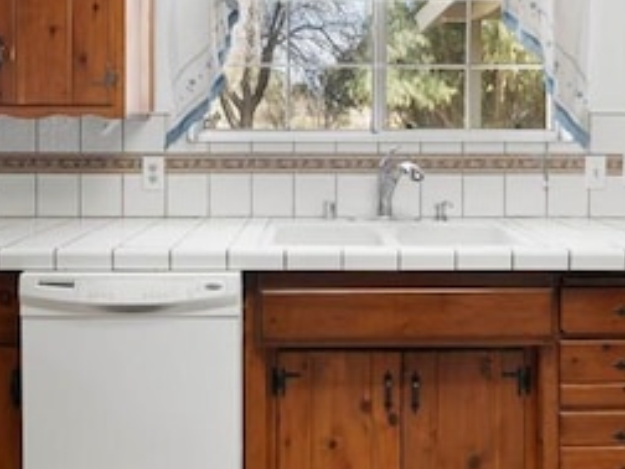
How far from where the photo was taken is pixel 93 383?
2273 mm

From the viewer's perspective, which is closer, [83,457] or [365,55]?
[83,457]

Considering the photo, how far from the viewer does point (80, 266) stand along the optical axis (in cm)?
227

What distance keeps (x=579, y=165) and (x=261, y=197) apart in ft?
3.63

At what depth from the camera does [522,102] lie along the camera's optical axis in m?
2.96

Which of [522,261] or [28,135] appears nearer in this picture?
[522,261]

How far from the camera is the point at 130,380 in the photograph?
227cm

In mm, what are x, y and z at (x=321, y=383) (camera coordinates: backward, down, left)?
(-2383, 400, -25)

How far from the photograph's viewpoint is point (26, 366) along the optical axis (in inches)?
89.5

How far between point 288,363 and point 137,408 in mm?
414

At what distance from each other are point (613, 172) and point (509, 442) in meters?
1.05

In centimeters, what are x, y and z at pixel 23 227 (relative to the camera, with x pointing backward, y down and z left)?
(-271, -3, 92)

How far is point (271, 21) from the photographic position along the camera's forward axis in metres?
2.90

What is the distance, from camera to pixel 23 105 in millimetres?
2574

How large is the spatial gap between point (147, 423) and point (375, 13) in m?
1.55

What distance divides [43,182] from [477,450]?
165 cm

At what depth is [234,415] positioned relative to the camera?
230cm

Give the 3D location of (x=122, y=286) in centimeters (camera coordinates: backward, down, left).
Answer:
(-224, 13, 49)

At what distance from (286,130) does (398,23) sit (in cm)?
55

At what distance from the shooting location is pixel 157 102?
289cm

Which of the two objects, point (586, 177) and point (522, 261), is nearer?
point (522, 261)
